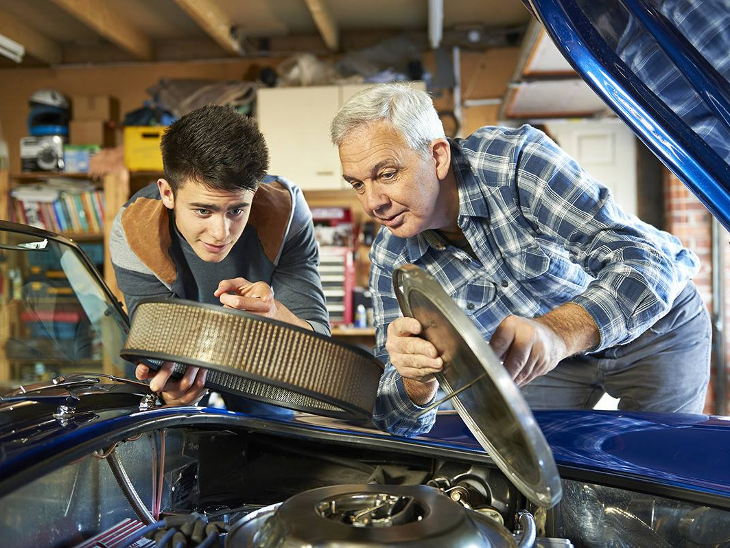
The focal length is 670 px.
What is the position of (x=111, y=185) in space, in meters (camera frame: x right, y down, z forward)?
(-1.99, -0.69, 5.28)

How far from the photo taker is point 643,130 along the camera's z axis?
1.07m

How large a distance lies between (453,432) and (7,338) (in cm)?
147

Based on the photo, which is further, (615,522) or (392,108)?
(392,108)

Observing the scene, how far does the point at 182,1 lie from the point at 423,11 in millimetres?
1922

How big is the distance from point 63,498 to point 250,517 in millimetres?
257

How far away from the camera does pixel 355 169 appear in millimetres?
1661

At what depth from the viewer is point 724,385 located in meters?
4.79

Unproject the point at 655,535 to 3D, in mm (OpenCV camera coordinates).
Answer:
(440, 395, 1019)

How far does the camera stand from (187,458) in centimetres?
118

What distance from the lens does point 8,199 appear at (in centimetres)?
541

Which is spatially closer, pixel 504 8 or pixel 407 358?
pixel 407 358

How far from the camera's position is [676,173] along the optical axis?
1.05m

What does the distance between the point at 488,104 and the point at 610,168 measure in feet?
3.65

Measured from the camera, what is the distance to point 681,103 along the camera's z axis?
3.30 ft

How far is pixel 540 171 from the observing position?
1663 mm

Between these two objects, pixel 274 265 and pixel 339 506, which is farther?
pixel 274 265

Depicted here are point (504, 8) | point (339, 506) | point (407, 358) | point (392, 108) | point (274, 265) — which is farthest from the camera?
point (504, 8)

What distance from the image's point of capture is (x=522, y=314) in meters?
1.86

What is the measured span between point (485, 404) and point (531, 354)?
0.12 metres

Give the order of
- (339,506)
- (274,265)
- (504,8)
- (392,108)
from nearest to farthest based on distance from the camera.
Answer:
(339,506) → (392,108) → (274,265) → (504,8)

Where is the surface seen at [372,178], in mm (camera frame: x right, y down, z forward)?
(19, -235, 1654)

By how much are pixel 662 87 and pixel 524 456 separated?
0.60 meters
